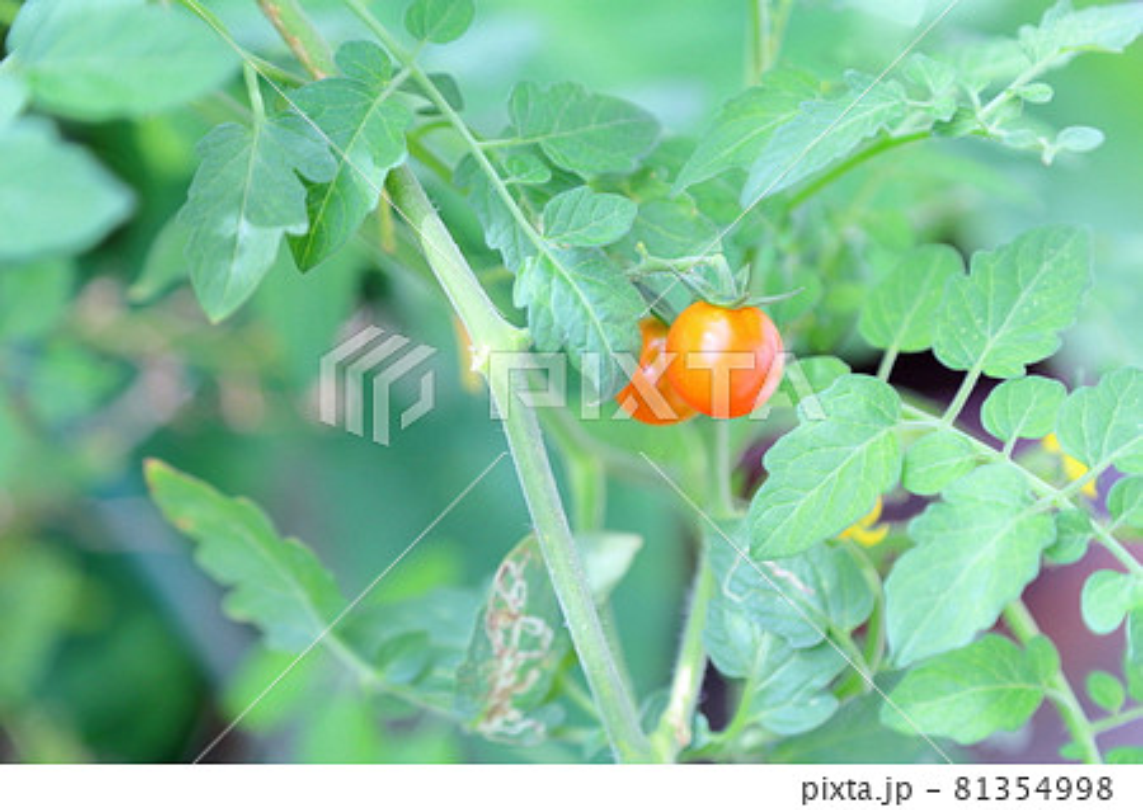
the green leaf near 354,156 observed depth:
40.3 cm
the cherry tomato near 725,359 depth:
40.3 cm
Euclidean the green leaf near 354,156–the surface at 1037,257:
15.0 cm
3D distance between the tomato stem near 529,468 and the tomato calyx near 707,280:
5.6 cm
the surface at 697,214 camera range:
43.8 cm
